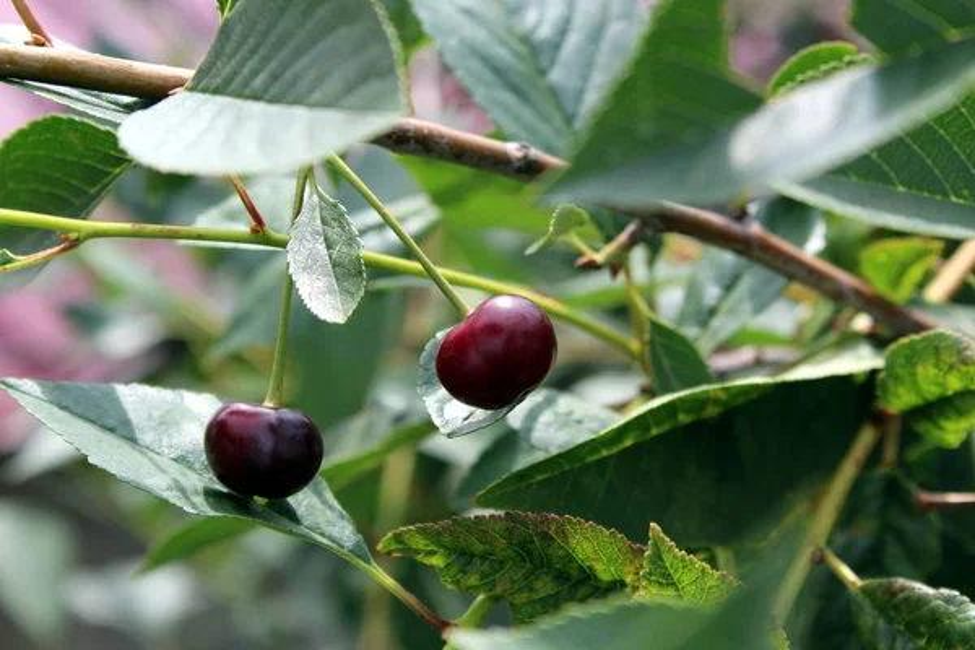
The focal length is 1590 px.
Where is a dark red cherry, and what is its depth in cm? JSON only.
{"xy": [498, 353], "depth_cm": 24.6}
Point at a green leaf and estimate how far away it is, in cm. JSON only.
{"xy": [702, 459], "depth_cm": 28.7}
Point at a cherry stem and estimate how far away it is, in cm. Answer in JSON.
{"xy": [285, 307], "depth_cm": 26.6}
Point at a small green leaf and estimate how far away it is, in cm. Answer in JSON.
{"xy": [522, 558], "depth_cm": 25.5}
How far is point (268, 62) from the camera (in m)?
0.227
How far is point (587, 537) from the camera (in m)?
0.249
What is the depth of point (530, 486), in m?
0.265
